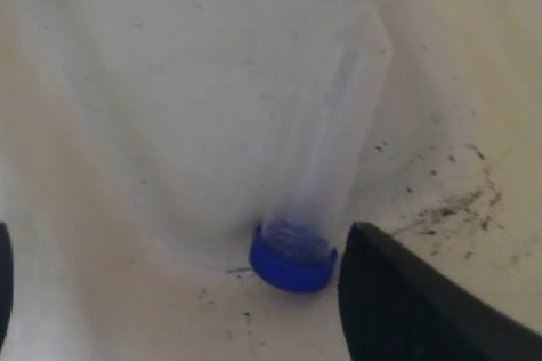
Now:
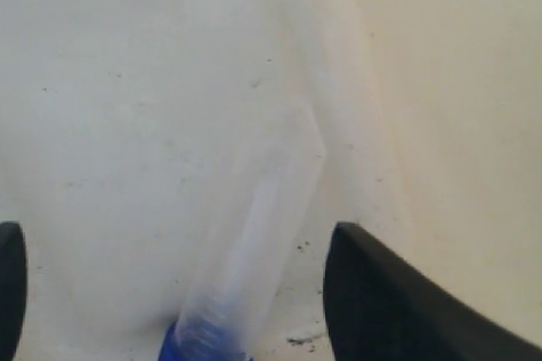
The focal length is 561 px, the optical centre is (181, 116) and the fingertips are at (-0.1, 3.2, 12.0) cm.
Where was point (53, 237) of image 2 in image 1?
[151, 155]
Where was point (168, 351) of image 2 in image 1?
[257, 245]
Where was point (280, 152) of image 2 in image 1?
[348, 56]
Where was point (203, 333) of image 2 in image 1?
[285, 231]
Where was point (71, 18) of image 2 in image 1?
out of view
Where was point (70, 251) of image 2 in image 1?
[166, 167]
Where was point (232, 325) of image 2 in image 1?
[310, 221]
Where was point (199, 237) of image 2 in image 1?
[278, 146]
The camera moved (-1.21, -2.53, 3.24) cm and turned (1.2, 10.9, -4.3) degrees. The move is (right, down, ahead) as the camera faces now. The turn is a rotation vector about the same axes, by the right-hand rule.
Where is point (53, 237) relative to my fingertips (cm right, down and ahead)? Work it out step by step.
Match in image 1: (151, 155)
Lens distortion: small
Corrected for the turn = (151, 155) rotated by (-1.2, -10.9, 4.3) degrees = (38, 162)
Disparity in y = 162 − 237 = -75 px
Pixels from centre = 162 − 116 = 46 px
Depth = (focal length × move down − pixels from centre × move ahead) / disparity = (561 × (-2.53) − 46 × 3.24) / (-75) = (-1419.33 − 149.04) / (-75) = -1568.37 / (-75) = 20.9 cm
Right of the camera = (x − centre x) × depth / focal length = (53 − 181) × 20.9 / 561 = -4.8 cm
Down from the camera = (y − centre y) × depth / focal length = (237 − 116) × 20.9 / 561 = 4.5 cm
Offset = (right, down, depth) − fingertips = (-4.8, 4.5, 20.9) − (-0.1, 3.2, 12.0) = (-4.7, 1.3, 8.9) cm
Would closing now pinch that exact spot? no
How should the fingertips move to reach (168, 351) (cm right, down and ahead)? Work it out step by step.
Match in image 1: (257, 245)
Lens distortion: small
Corrected for the turn = (257, 245) rotated by (-1.2, -10.9, 4.3) degrees = (140, 258)
Disparity in y = 258 − 351 = -93 px
Pixels from centre = 258 − 116 = 142 px
Depth = (focal length × move down − pixels from centre × move ahead) / disparity = (561 × (-2.53) − 142 × 3.24) / (-93) = (-1419.33 − 460.08) / (-93) = -1879.41 / (-93) = 20.2 cm
Right of the camera = (x − centre x) × depth / focal length = (168 − 181) × 20.2 / 561 = -0.5 cm
Down from the camera = (y − centre y) × depth / focal length = (351 − 116) × 20.2 / 561 = 8.5 cm
Offset = (right, down, depth) − fingertips = (-0.5, 8.5, 20.2) − (-0.1, 3.2, 12.0) = (-0.4, 5.3, 8.2) cm
Would closing now pinch that exact spot? no
